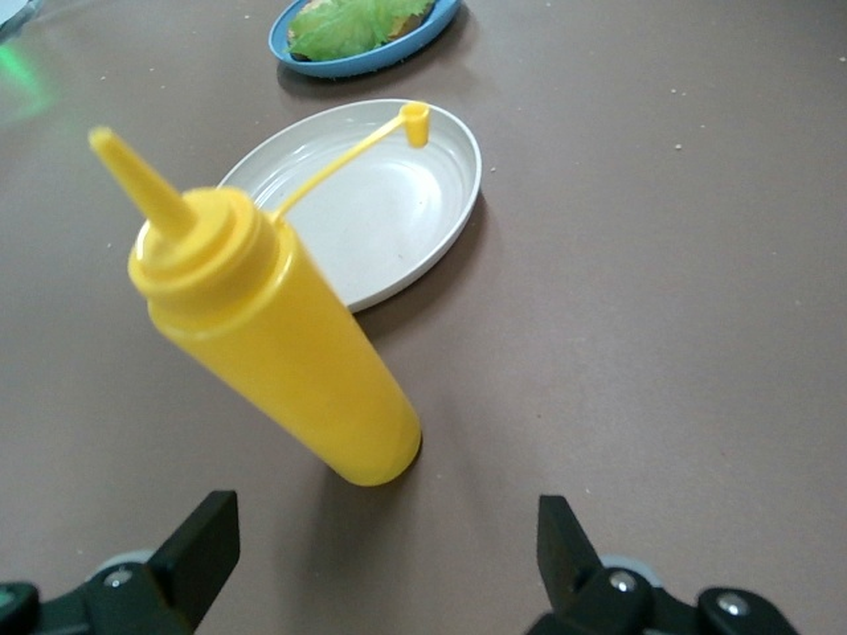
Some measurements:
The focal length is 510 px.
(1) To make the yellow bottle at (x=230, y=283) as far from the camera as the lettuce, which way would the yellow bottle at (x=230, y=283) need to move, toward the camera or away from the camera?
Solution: away from the camera
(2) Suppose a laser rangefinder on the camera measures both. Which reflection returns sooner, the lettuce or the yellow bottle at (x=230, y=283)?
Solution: the yellow bottle
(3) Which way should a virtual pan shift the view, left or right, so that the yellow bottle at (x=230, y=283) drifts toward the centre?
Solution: left
